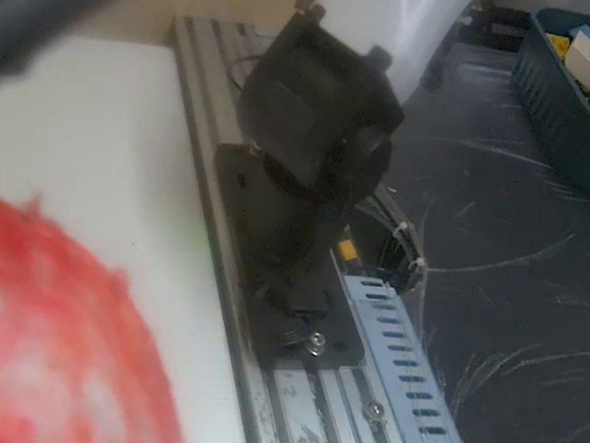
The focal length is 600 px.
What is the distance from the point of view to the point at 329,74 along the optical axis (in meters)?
0.329

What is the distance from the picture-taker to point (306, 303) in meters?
0.396

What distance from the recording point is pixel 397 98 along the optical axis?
34.6 cm

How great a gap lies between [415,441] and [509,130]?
1.275 ft

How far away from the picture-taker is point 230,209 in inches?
17.56

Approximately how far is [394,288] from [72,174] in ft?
0.827

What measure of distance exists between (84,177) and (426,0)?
256 mm

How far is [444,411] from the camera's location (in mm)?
395

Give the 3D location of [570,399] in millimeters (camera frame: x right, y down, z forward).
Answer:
(176, 112, 439)

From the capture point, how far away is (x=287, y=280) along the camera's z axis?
1.343 feet

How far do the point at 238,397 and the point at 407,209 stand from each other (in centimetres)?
23.4

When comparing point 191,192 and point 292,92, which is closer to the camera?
point 292,92

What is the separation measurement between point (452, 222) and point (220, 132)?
207 mm

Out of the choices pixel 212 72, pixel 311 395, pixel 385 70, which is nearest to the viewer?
pixel 385 70

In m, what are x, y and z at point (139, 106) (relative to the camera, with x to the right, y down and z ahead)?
(-0.139, -0.095, 0.510)

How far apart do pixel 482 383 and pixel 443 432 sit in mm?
55

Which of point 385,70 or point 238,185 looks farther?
point 238,185

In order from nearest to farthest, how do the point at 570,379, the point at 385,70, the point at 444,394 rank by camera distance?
the point at 385,70, the point at 444,394, the point at 570,379

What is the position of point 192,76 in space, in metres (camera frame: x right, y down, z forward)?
(-0.102, -0.131, 0.569)

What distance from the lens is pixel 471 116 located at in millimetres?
668

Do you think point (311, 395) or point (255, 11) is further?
point (255, 11)

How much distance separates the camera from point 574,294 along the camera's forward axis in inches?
20.39

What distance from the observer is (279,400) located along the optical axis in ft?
1.183
